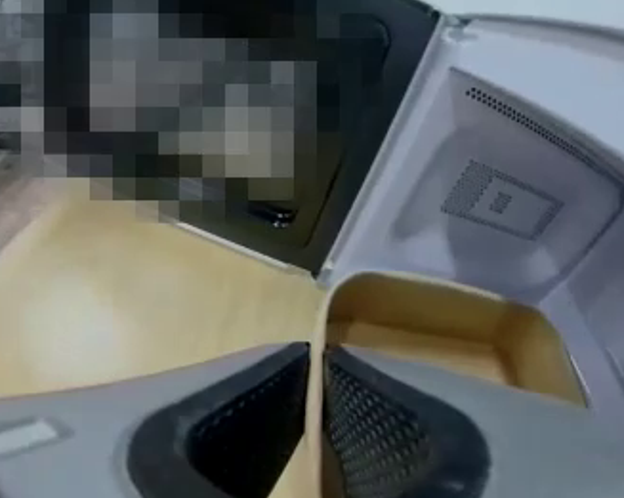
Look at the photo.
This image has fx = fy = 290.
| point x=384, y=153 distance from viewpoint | 19.2 cm |
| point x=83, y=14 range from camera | 15.7 cm |
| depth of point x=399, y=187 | 20.3 cm |
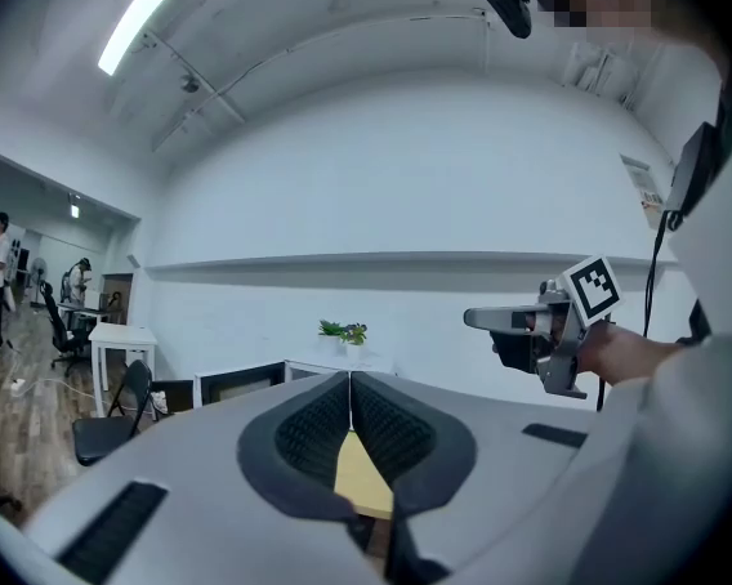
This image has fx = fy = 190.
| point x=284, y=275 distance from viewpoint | 117.8 cm |
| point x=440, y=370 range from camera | 90.5 cm |
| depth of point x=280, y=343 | 112.1 cm |
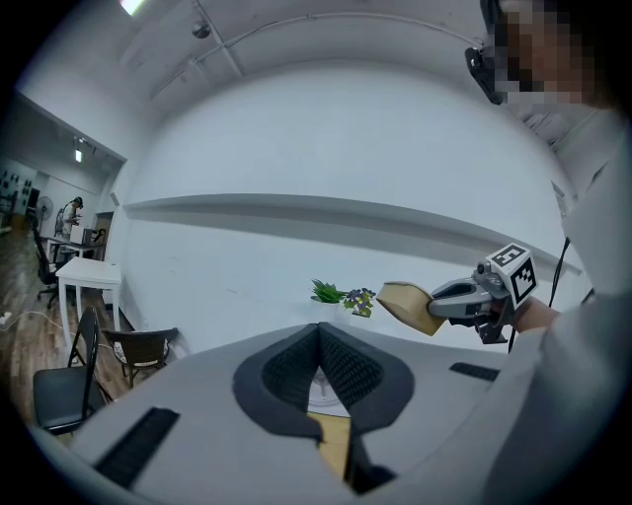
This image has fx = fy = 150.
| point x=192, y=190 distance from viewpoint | 72.9 cm |
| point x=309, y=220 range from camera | 74.6 cm |
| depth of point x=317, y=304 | 48.9 cm |
